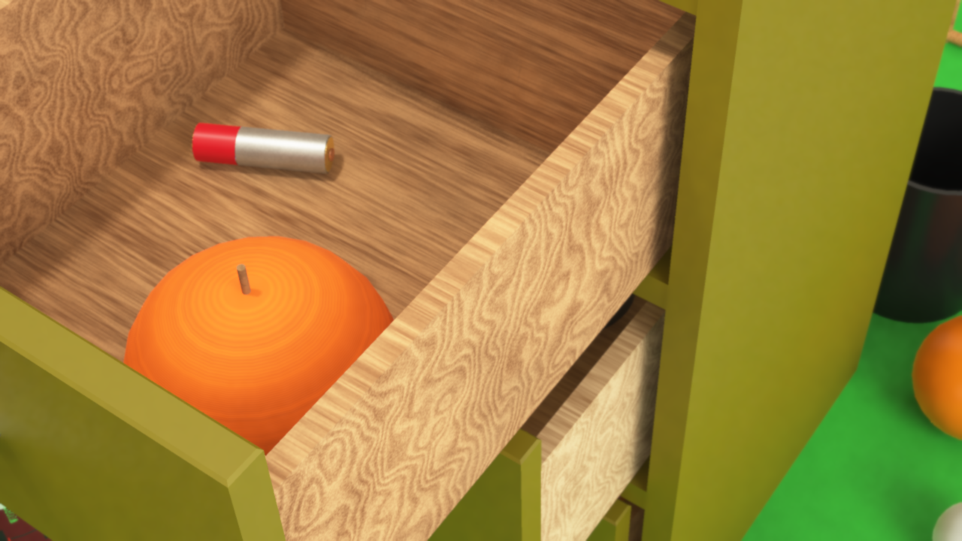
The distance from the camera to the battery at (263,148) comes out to fifty-four centimetres.
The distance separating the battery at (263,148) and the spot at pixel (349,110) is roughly four centimetres.
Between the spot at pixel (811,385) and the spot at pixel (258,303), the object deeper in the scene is the spot at pixel (811,385).
